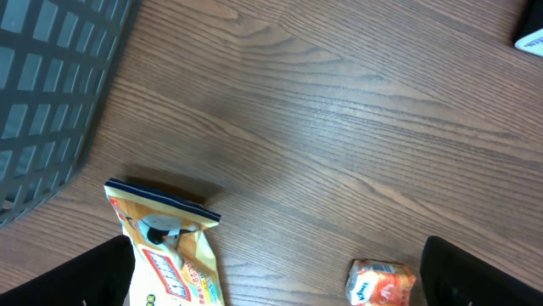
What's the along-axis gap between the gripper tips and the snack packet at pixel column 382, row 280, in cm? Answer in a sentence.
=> Along the tool axis, the snack packet at pixel column 382, row 280 sits beyond the tool tip by 16.4 cm.
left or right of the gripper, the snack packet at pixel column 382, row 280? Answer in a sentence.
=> Horizontally, the snack packet at pixel column 382, row 280 is offset from the gripper to the right.
